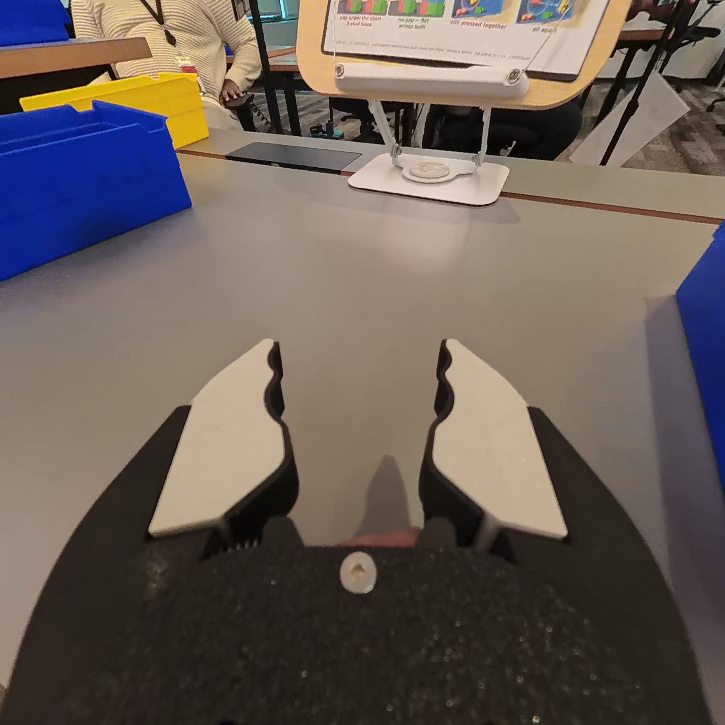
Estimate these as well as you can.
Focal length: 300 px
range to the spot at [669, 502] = 0.17 metres
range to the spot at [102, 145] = 0.33 metres
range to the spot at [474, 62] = 0.32 metres
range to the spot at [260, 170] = 0.54 metres
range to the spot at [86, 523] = 0.06 metres
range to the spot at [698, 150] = 2.58 metres
